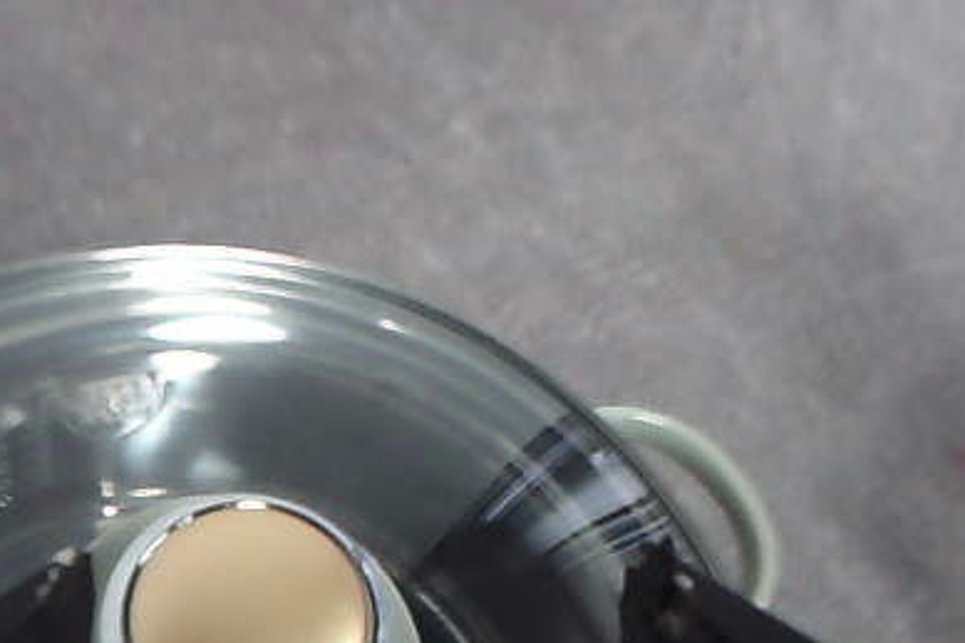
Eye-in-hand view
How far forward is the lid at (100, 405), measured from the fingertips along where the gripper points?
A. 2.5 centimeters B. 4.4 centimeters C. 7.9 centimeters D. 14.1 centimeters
D
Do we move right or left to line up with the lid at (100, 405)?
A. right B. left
B
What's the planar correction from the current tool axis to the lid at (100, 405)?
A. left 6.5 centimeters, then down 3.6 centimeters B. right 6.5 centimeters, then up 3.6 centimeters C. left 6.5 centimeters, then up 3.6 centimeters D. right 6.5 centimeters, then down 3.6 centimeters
A
